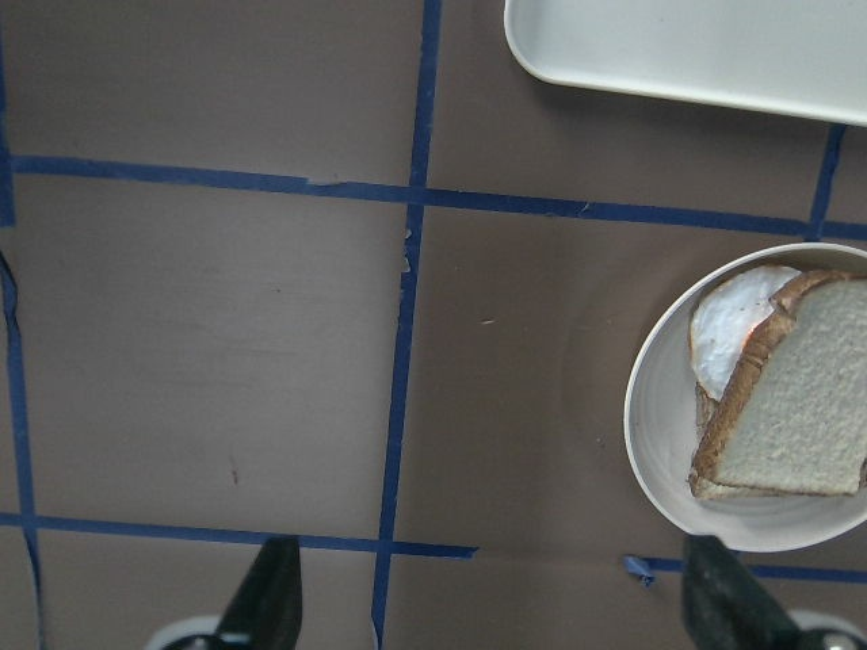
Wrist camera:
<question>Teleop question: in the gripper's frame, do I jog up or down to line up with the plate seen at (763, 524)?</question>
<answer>down</answer>
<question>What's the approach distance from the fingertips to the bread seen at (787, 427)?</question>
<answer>21.2 cm</answer>
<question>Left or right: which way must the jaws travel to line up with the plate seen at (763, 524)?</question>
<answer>right</answer>
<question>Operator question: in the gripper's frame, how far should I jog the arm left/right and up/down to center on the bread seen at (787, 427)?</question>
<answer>right: 19.4 cm and down: 2.6 cm</answer>
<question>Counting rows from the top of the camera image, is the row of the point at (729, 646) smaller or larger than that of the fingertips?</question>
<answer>larger</answer>
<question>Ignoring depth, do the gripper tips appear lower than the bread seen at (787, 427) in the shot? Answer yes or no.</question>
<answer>yes</answer>
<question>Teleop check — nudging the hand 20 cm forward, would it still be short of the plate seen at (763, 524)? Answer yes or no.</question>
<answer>yes</answer>
